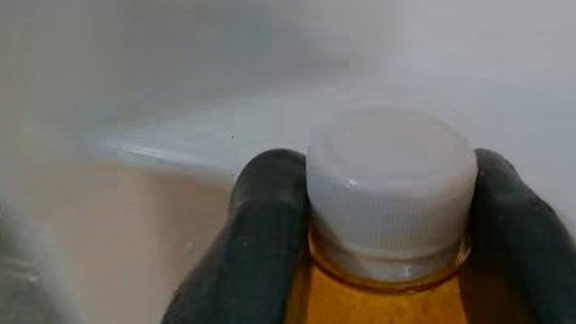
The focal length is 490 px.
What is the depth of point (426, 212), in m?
0.072
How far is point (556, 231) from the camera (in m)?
0.068
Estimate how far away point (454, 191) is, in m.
0.074
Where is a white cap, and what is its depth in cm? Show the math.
Pixel: (391, 172)
Edge pixels: (309, 195), (471, 195)
Size in pixels = 471 − 309 = 162 px
Physical size ≈ 2.5 cm
Distance from the camera = focal length × physical size ÷ size in pixels = 490 × 2.5 ÷ 162 = 7.6 cm
